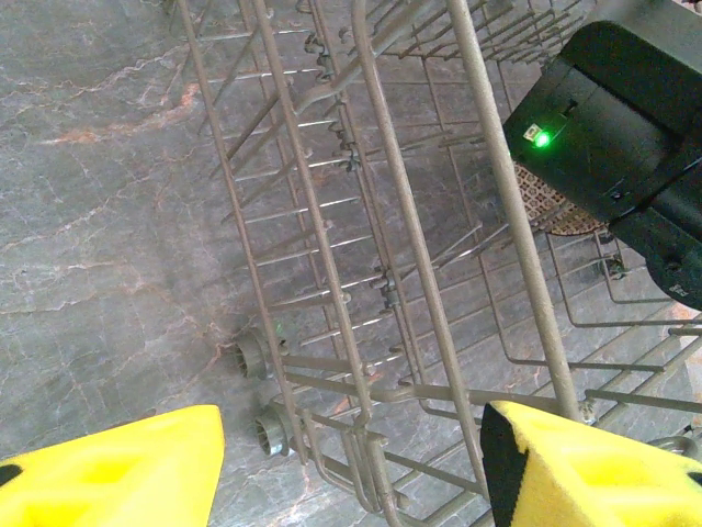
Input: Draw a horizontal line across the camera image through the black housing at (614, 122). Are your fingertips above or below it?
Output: below
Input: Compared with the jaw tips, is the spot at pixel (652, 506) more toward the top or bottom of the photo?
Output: bottom
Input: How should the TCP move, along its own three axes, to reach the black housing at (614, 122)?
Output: 9.2cm right, then 5.2cm up, then 8.9cm forward
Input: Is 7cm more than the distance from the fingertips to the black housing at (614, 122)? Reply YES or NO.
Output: NO
